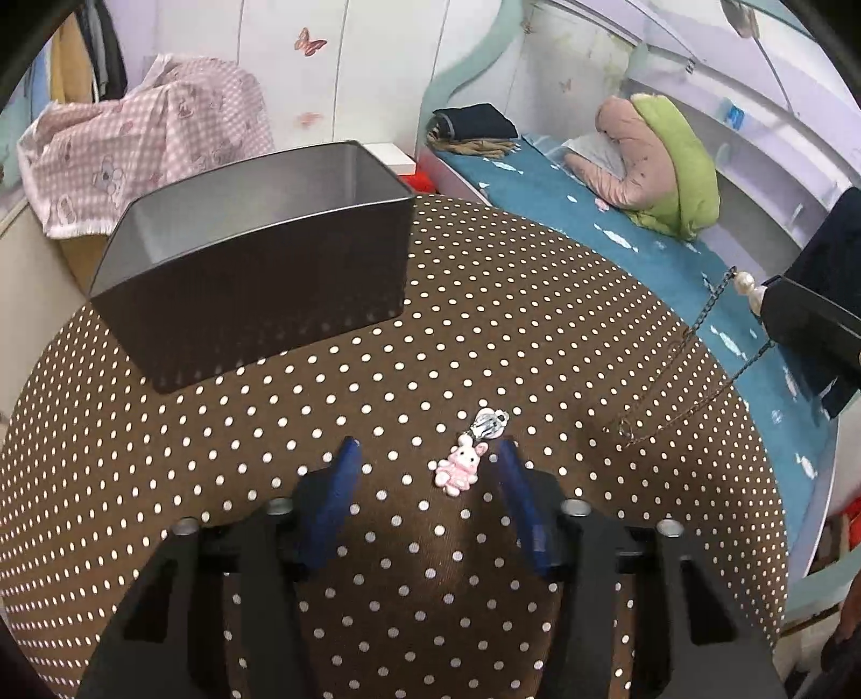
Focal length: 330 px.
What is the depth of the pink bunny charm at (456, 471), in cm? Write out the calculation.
True size ≈ 2.5 cm
Opposite edges: (447, 494), (472, 438)
Size in the image = √((472 - 447)² + (494 - 438)²) = 61 px
Distance from the camera = focal length × true size / size in the image = 330 × 2.5 / 61 = 13.5 cm
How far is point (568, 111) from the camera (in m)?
1.30
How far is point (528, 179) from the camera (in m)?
1.08
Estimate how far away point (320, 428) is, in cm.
13.2
